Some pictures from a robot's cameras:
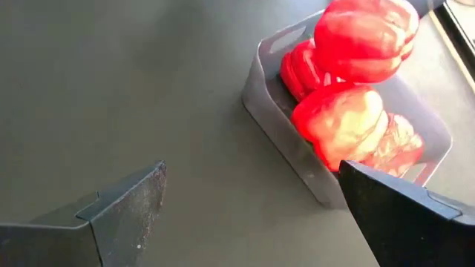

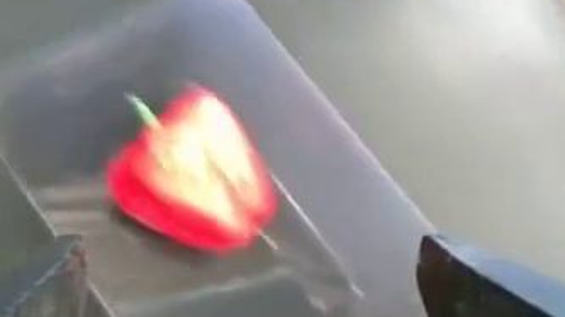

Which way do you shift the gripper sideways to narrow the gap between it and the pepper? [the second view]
Left.
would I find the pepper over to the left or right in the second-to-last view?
Right.
